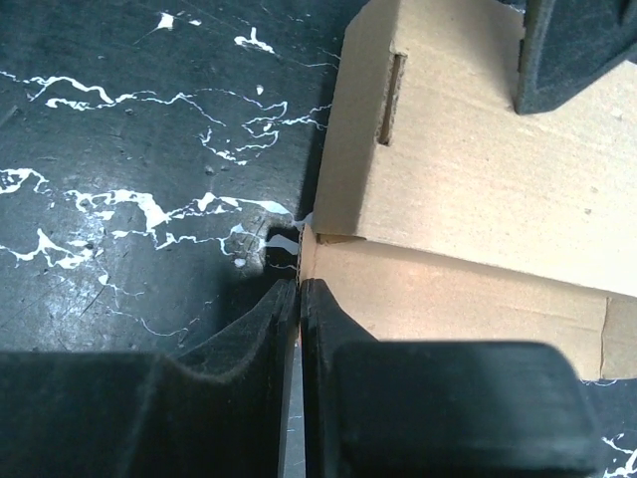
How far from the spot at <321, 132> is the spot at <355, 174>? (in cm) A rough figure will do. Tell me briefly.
I get 5 cm.
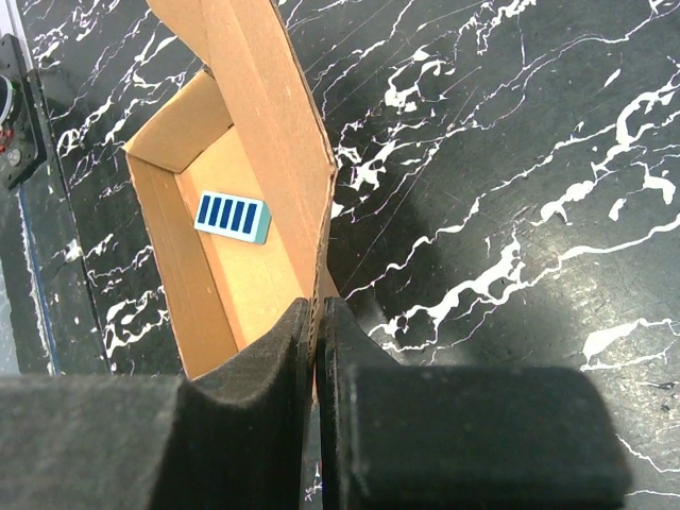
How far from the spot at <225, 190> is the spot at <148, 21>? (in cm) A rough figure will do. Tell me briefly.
I get 21 cm.
